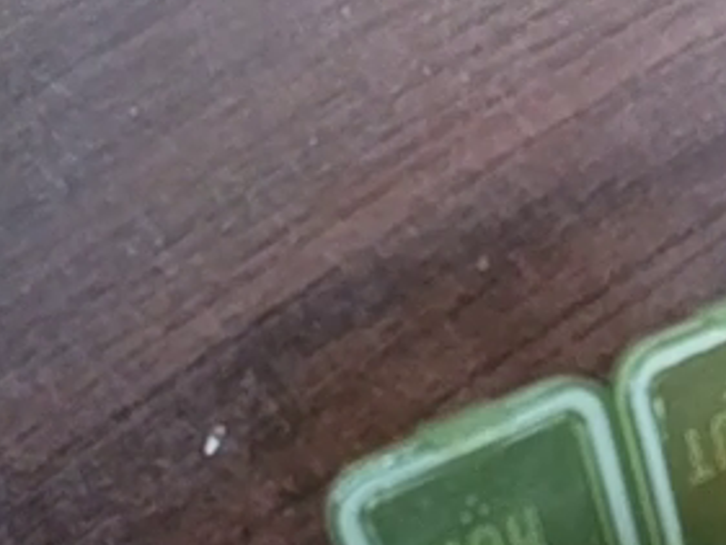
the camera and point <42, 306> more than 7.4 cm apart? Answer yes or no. yes
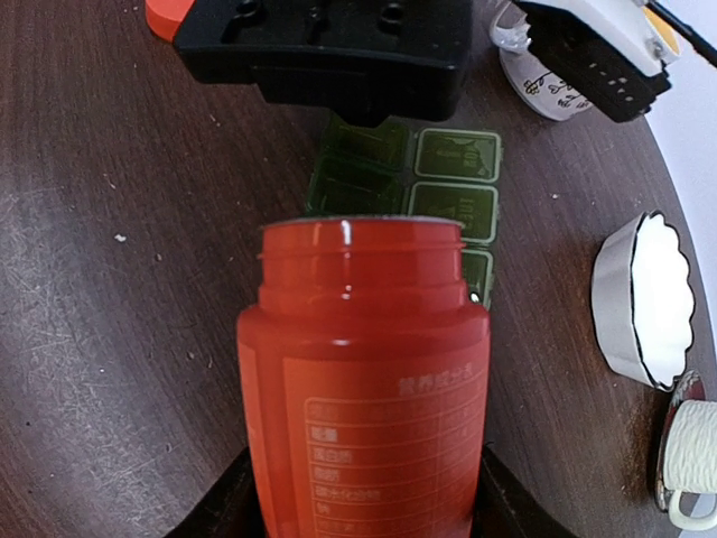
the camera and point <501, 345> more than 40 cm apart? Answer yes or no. no
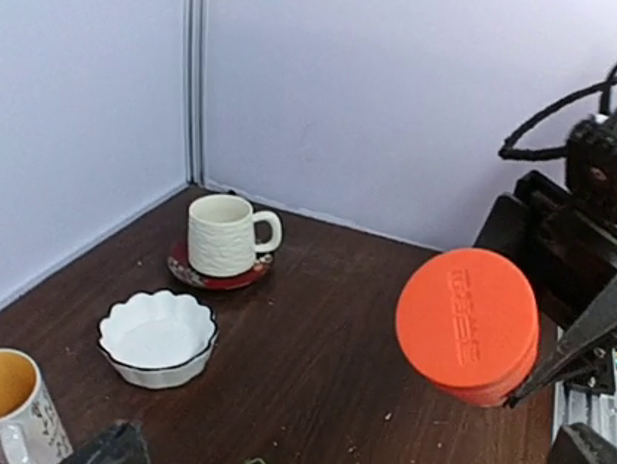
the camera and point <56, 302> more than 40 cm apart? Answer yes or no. yes
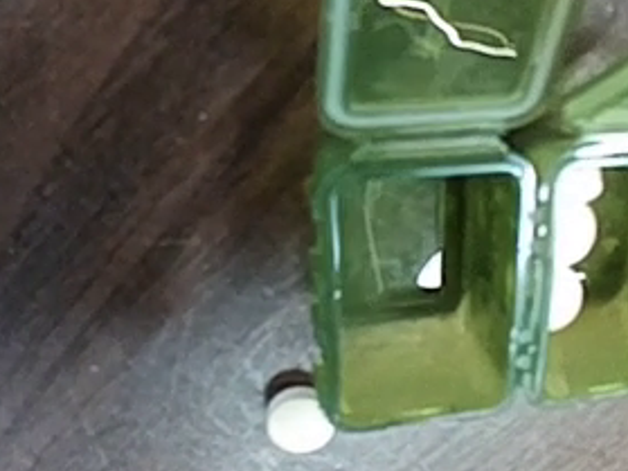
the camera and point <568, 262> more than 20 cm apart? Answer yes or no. no
